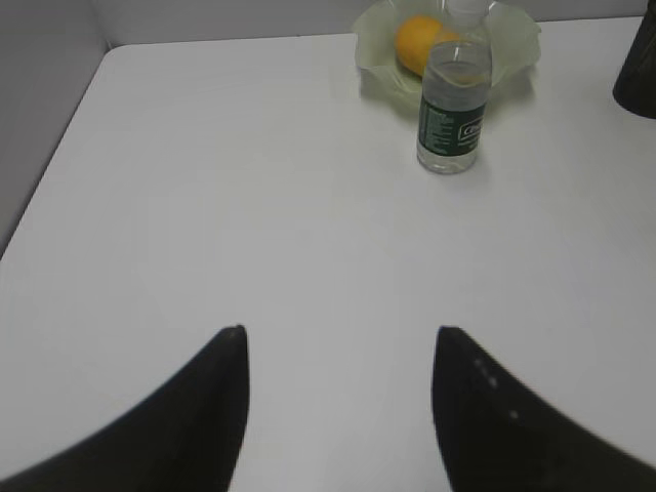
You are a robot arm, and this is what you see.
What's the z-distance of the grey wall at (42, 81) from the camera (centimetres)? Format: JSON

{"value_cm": 54.1}

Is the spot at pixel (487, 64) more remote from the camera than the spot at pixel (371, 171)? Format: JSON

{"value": false}

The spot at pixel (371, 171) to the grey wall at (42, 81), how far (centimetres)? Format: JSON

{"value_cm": 36.2}

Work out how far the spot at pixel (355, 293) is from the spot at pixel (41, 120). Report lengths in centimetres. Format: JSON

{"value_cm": 38.5}

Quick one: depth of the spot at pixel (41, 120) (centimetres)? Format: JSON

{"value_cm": 53.6}

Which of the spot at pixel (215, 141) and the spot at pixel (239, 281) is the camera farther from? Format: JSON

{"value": "spot at pixel (215, 141)"}

